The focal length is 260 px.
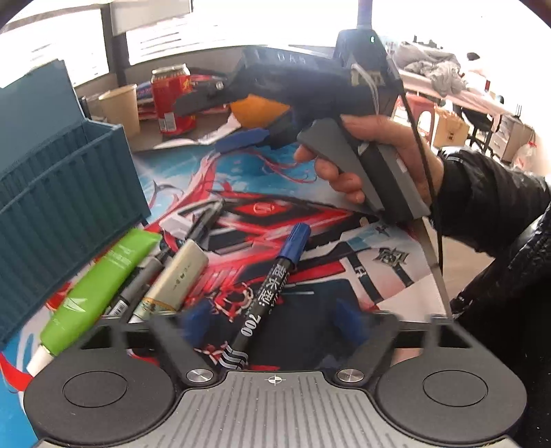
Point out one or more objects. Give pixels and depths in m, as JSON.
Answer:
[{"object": "box", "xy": [65, 193], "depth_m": 0.148}, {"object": "blue marker", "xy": [272, 289], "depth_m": 0.163}]

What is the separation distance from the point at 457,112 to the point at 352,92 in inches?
123.51

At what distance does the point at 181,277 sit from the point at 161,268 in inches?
1.09

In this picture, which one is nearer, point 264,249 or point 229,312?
point 229,312

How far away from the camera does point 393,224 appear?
22.6 centimetres

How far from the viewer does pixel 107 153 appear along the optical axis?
0.548ft

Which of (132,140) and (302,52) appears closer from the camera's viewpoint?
(302,52)

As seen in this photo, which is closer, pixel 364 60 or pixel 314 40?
pixel 364 60

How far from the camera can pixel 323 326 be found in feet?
0.514

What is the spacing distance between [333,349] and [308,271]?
0.062 metres

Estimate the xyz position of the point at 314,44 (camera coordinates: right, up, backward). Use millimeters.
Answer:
(83, 430, -450)

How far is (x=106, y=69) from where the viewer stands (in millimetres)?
467

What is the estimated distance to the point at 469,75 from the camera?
1.486 m

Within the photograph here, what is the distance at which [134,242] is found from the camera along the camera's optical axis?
196 millimetres

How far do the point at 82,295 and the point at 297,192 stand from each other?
0.216 metres

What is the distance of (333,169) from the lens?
0.205 metres

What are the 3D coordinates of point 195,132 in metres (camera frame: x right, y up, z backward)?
(-0.133, 0.173, -0.383)

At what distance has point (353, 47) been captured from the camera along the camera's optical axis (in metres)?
0.168
